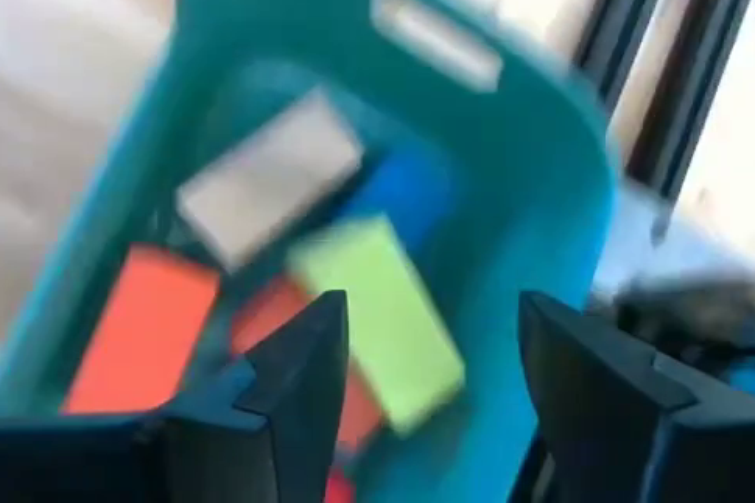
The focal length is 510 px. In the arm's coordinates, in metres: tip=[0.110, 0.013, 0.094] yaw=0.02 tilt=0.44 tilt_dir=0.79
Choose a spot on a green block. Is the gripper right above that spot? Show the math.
Green block: pixel (355, 260)
Where the gripper would land: (354, 265)
Error right in the picture ≈ 0.001 m
Error up in the picture ≈ 0.002 m
Picture right, in the arm's axes = (cos(yaw), sin(yaw)) = (cos(0.02), sin(0.02)) = (1.000, 0.020)
Picture up, in the arm's axes = (-sin(yaw), cos(yaw)) = (-0.020, 1.000)
Move = error right × picture right + error up × picture up = 0.001 × (1.000, 0.020) + 0.002 × (-0.020, 1.000) = (0.001, 0.002) m
Target = tip + move = (0.110, 0.013) + (0.001, 0.002) = (0.111, 0.015) m
Distance to move = √(0.001² + 0.002²) = 0.002 m
Lined up (within 0.02 m)? 0.002 < 0.02, so yes
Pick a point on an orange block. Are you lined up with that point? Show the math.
Orange block: pixel (165, 290)
Where the gripper would land: (354, 265)
Error right in the picture ≈ -0.061 m
Error up in the picture ≈ -0.005 m
Picture right, in the arm's axes = (cos(yaw), sin(yaw)) = (cos(0.02), sin(0.02)) = (1.000, 0.020)
Picture up, in the arm's axes = (-sin(yaw), cos(yaw)) = (-0.020, 1.000)
Move = error right × picture right + error up × picture up = -0.061 × (1.000, 0.020) + (-0.005) × (-0.020, 1.000) = (-0.061, -0.006) m
Target = tip + move = (0.110, 0.013) + (-0.061, -0.006) = (0.049, 0.007) m
Distance to move = √((-0.061)² + (-0.006)²) = 0.061 m
Lined up (within 0.02 m)? 0.061 ≥ 0.02, so no
